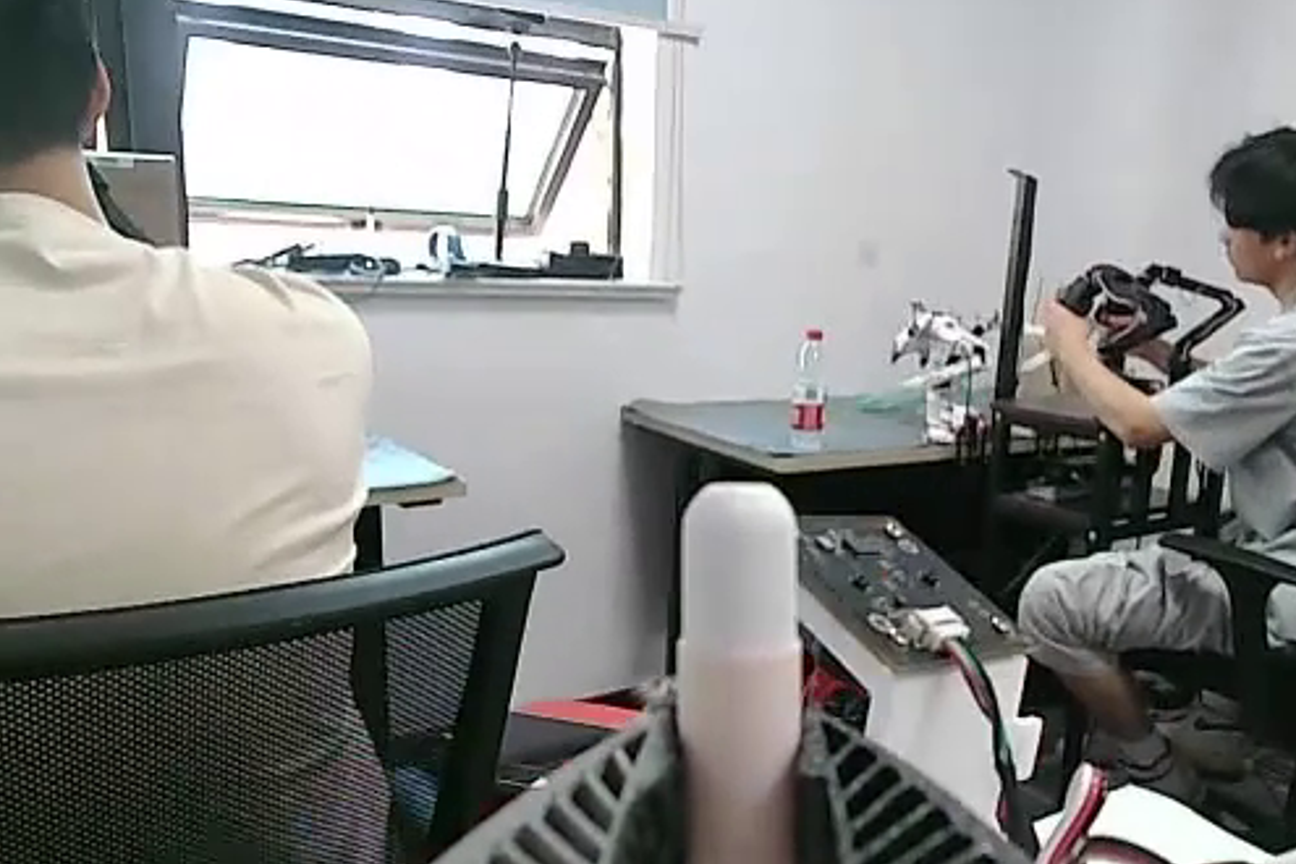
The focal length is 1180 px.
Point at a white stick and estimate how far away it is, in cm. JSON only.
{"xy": [739, 587], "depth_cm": 12.3}
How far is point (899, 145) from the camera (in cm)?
270.0
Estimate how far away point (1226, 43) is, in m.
2.897
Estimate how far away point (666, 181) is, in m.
2.420
